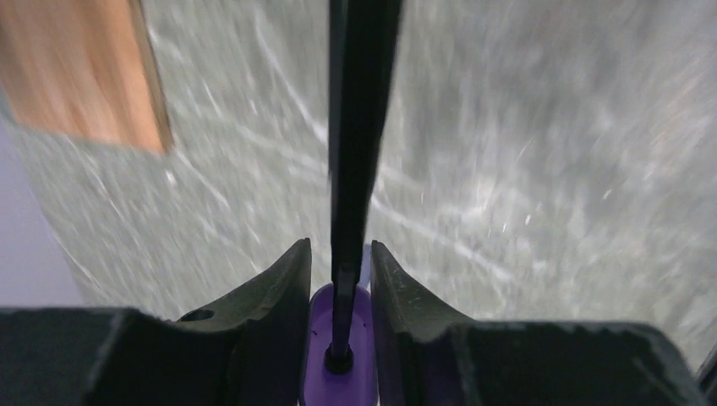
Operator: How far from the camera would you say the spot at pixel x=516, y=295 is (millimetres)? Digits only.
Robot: 256
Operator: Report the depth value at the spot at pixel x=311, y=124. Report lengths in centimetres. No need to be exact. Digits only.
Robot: 26
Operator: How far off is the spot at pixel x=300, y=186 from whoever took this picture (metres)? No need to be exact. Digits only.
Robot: 0.29
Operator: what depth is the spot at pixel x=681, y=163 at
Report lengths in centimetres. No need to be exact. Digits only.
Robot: 18
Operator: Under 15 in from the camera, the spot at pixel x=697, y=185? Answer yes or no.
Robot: Yes.
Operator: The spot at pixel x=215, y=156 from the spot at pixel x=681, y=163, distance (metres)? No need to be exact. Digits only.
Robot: 0.32
